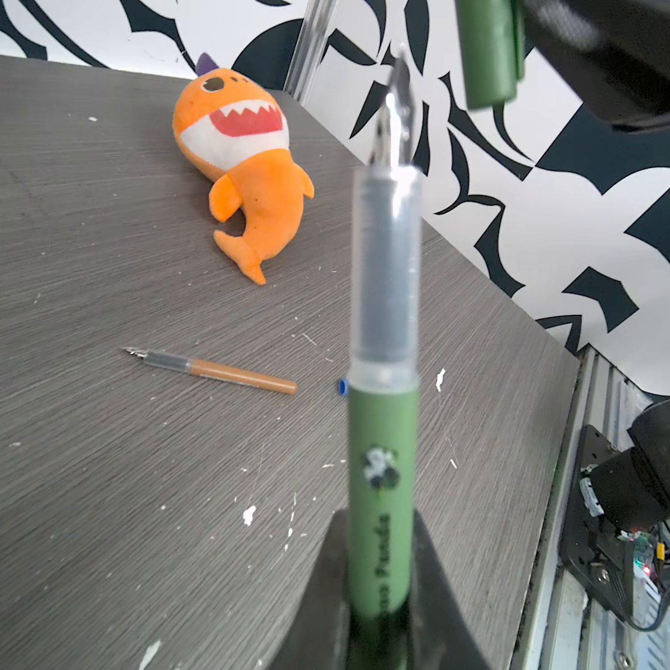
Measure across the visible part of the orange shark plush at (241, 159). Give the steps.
Physical span ≈ 18.8 cm
Edges: (206, 73), (280, 251)
Span in the image = √((280 - 206)² + (251 - 73)²) = 193 px
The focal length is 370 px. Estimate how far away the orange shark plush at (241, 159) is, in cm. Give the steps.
Depth = focal length · physical span / span in the image = 370 · 18.8 / 193 = 36.0 cm
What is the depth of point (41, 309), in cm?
25.4
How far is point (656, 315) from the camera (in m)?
0.582
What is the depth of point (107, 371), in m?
0.250
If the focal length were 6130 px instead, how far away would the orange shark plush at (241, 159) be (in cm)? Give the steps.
Depth = focal length · physical span / span in the image = 6130 · 18.8 / 193 = 597.1 cm
